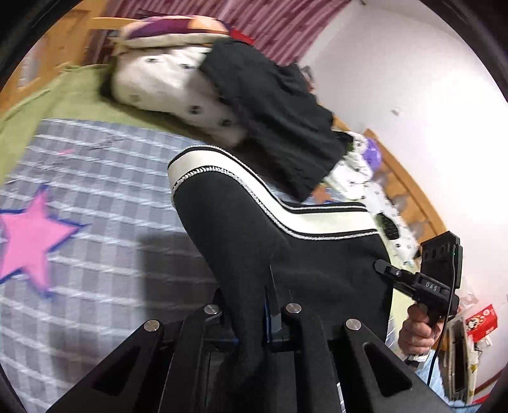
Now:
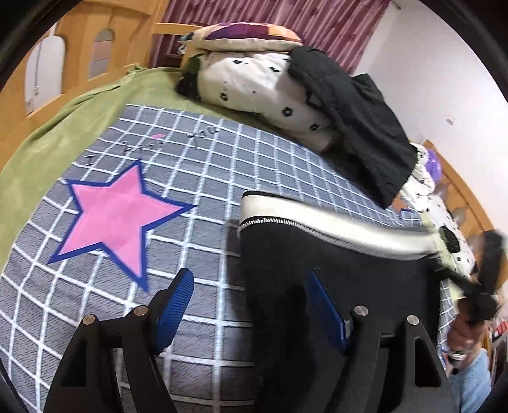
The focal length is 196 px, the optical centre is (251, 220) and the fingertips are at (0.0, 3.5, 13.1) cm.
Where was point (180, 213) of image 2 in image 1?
[70, 235]
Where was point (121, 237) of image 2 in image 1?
[32, 262]
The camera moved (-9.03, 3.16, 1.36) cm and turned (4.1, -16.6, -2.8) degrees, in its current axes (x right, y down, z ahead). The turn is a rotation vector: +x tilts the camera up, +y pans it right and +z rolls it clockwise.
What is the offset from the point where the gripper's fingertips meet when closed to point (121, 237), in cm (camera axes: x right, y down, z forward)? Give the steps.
In image 1: (32, 262)
Lens distortion: too large to triangulate
Estimated depth ≈ 17.4 cm
Right of the camera ≈ -13.7 cm
Down from the camera ≈ 1.8 cm
Offset = (right, down, depth) − fingertips = (-13.7, 1.8, 17.4) − (0.0, 3.5, 13.1) = (-13.7, -1.7, 4.3) cm
Between the fingers? no
